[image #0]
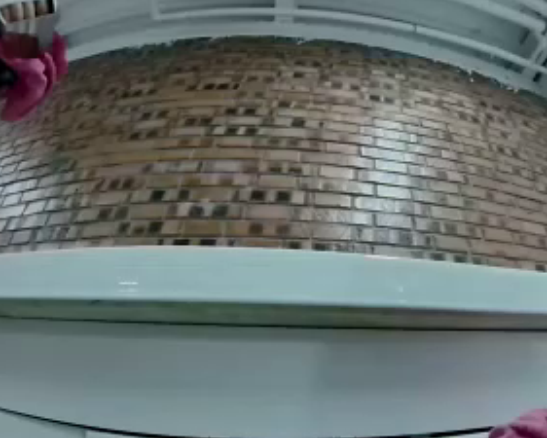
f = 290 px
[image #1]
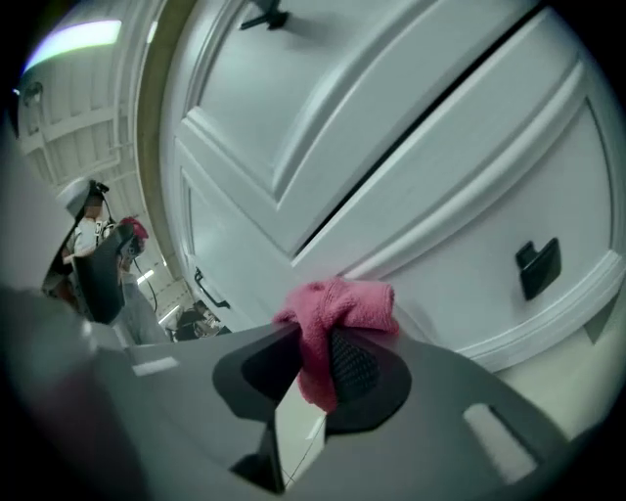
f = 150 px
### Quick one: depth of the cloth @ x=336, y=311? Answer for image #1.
Approx. 9.1 cm

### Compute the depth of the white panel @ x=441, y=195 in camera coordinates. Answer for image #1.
Approx. 5.3 cm

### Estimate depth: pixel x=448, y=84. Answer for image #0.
Approx. 140.5 cm

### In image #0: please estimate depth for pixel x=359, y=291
Approx. 20.1 cm

